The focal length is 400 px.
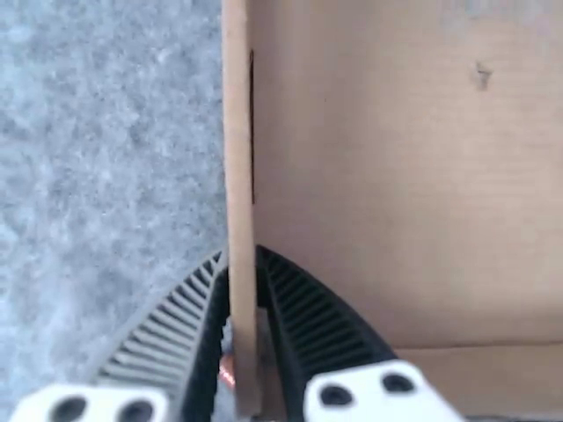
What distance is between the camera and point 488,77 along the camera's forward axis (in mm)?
145

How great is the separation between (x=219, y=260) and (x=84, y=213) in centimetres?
5.0

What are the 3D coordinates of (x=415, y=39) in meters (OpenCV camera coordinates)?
(0.049, -0.064, 0.144)

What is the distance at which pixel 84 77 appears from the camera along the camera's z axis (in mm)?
129

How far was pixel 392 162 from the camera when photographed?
144mm

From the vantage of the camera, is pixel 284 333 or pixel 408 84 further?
pixel 408 84

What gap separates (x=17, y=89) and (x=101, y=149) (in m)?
0.03

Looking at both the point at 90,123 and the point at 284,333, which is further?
the point at 90,123

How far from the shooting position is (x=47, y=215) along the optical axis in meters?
0.13

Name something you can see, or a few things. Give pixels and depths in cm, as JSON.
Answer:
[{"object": "box floor", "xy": [396, 176], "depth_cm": 14.4}]

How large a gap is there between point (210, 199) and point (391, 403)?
84mm

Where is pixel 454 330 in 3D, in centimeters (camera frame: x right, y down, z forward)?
(6.3, 4.2, 14.6)

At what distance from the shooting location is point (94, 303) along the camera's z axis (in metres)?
0.13

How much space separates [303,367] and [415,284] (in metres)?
0.08

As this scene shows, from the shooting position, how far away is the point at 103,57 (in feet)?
0.42

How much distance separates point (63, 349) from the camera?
13.1cm

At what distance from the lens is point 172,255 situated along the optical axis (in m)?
0.13
